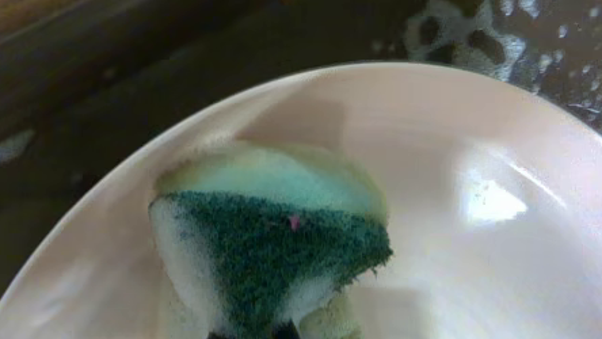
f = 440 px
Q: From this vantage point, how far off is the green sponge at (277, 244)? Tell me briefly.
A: Estimated at 8.8 cm.
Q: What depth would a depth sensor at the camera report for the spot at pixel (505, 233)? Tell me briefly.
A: Its depth is about 12.8 cm.
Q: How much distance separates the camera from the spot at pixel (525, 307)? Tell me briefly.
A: It's about 13.0 cm away.
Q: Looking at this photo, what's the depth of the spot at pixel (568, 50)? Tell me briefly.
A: About 13.9 cm from the camera.
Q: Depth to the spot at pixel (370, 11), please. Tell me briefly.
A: I'd say 12.0 cm.
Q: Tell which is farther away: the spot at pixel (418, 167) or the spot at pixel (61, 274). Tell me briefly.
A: the spot at pixel (418, 167)
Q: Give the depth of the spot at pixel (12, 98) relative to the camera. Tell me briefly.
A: About 9.2 cm.
